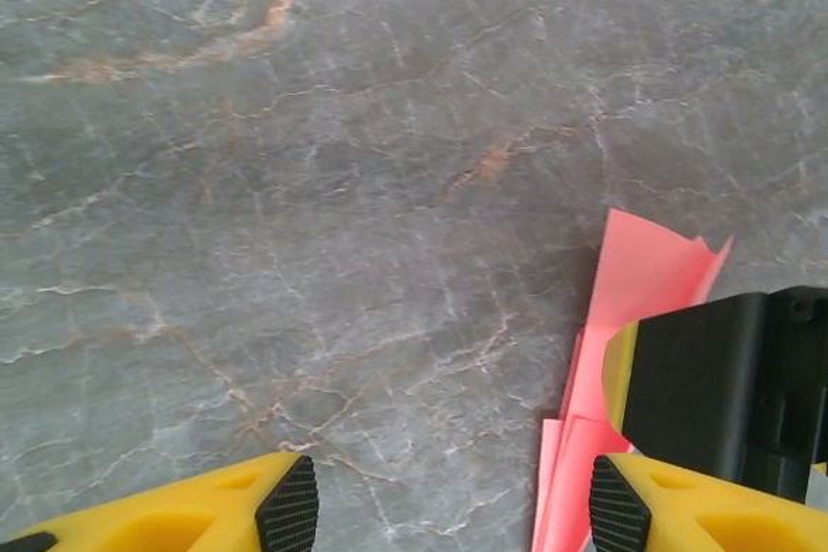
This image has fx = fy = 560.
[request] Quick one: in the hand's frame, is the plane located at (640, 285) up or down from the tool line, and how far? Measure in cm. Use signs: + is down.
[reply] 5.1
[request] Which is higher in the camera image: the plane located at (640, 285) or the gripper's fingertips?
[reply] the plane located at (640, 285)
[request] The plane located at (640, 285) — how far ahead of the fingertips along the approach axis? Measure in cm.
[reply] 17.3
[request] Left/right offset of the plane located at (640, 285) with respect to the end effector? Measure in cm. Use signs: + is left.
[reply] -9.1
